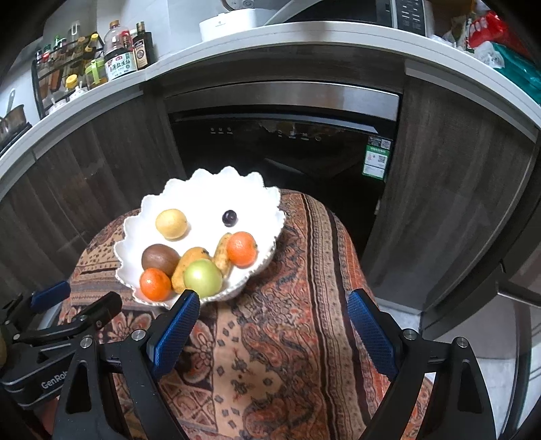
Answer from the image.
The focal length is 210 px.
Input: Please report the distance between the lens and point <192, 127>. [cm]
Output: 49.3 cm.
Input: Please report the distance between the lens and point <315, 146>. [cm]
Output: 39.2 cm.
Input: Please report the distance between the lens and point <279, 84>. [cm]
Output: 32.5 cm.
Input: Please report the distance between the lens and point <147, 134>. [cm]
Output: 50.0 cm.
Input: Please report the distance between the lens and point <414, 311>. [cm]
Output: 61.2 cm.
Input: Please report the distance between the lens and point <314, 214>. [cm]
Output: 37.7 cm.
